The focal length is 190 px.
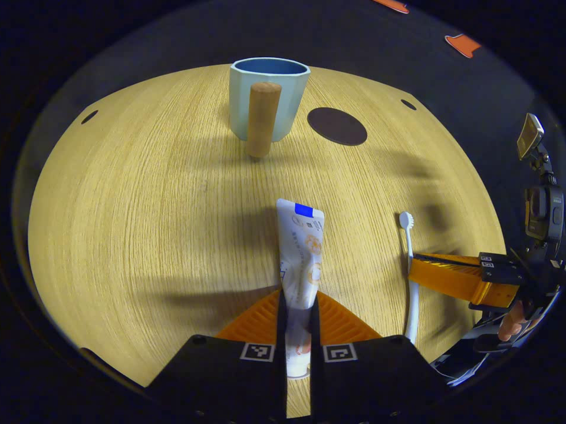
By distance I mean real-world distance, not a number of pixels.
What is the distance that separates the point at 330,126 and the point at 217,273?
0.239 m

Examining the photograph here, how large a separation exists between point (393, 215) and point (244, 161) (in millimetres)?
176

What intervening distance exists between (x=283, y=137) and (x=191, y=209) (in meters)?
0.135

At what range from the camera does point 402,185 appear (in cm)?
20.8

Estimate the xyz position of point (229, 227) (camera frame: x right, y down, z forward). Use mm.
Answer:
(-46, 14, 156)

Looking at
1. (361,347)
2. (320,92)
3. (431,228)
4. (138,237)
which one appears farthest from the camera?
(320,92)

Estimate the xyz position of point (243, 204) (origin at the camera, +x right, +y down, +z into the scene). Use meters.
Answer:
(-0.035, -0.008, 0.167)

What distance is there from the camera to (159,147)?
0.180 metres

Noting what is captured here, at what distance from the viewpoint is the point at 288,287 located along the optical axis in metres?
0.129

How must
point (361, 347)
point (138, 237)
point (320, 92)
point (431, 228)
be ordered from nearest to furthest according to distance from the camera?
point (361, 347)
point (138, 237)
point (431, 228)
point (320, 92)

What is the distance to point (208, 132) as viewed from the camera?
19.5cm

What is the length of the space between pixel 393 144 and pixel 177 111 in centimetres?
33.5

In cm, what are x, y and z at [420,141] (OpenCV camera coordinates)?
(26.4, -16.0, 26.9)

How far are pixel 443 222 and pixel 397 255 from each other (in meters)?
0.119

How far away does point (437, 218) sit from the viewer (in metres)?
0.200

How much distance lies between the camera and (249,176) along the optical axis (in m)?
0.179

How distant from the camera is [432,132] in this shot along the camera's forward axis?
0.305m

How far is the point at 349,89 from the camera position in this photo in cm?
30.2

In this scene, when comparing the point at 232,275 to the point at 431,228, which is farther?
the point at 431,228

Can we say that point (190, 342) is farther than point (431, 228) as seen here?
No

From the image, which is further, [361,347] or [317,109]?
[317,109]

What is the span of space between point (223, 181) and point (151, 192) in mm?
79

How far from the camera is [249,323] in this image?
0.094 meters
